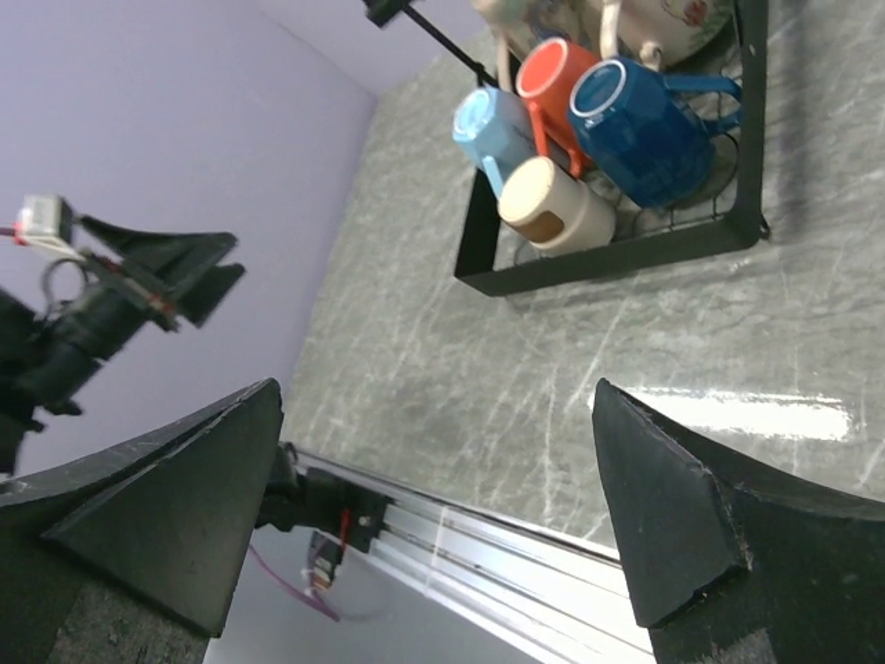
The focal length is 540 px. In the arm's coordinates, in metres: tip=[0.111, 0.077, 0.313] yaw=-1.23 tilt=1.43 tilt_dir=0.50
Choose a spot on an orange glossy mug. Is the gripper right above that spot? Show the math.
Orange glossy mug: at (555, 65)
Spot straight below the gripper: (815, 515)
Offset right in the image: about -0.065 m
Offset up in the image: about 0.366 m
Image right, in the arm's axes = (cos(yaw), sin(yaw)) = (cos(-1.23), sin(-1.23)) = (0.334, -0.942)
Image up, in the arm's axes = (-sin(yaw), cos(yaw)) = (0.942, 0.334)
Move = offset right * image right + offset up * image up = -0.065 * (0.334, -0.942) + 0.366 * (0.942, 0.334) = (0.323, 0.183) m
Target = tip + move = (0.111, 0.077) + (0.323, 0.183) = (0.434, 0.260) m
Distance to move = sqrt(0.323^2 + 0.183^2) = 0.371 m
Lined up (within 0.02 m)? 0.371 >= 0.02, so no
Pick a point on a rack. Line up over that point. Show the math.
Rack: at (696, 235)
Spot straight below the gripper: (815, 515)
Offset right in the image: about -0.010 m
Offset up in the image: about 0.188 m
Image right, in the arm's axes = (cos(yaw), sin(yaw)) = (cos(-1.23), sin(-1.23)) = (0.334, -0.942)
Image up, in the arm's axes = (-sin(yaw), cos(yaw)) = (0.942, 0.334)
Move = offset right * image right + offset up * image up = -0.010 * (0.334, -0.942) + 0.188 * (0.942, 0.334) = (0.174, 0.072) m
Target = tip + move = (0.111, 0.077) + (0.174, 0.072) = (0.285, 0.149) m
Distance to move = sqrt(0.174^2 + 0.072^2) = 0.188 m
Lined up before the move (within 0.02 m)? 0.188 >= 0.02, so no
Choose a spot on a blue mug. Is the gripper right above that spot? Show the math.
Blue mug: at (631, 121)
Spot straight below the gripper: (815, 515)
Offset right in the image: about -0.013 m
Offset up in the image: about 0.262 m
Image right, in the arm's axes = (cos(yaw), sin(yaw)) = (cos(-1.23), sin(-1.23)) = (0.334, -0.942)
Image up, in the arm's axes = (-sin(yaw), cos(yaw)) = (0.942, 0.334)
Move = offset right * image right + offset up * image up = -0.013 * (0.334, -0.942) + 0.262 * (0.942, 0.334) = (0.242, 0.100) m
Target = tip + move = (0.111, 0.077) + (0.242, 0.100) = (0.353, 0.177) m
Distance to move = sqrt(0.242^2 + 0.100^2) = 0.262 m
Lined up (within 0.02 m)? 0.262 >= 0.02, so no
